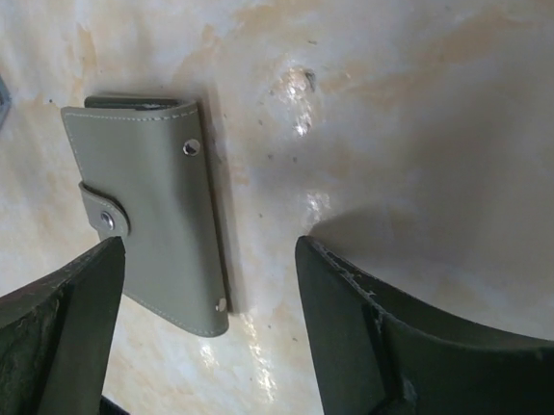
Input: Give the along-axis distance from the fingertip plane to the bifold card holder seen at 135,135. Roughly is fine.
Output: 4 cm.
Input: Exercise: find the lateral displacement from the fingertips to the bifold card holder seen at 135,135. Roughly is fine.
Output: Left 3 cm.
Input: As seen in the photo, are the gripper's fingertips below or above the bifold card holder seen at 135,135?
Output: Below.
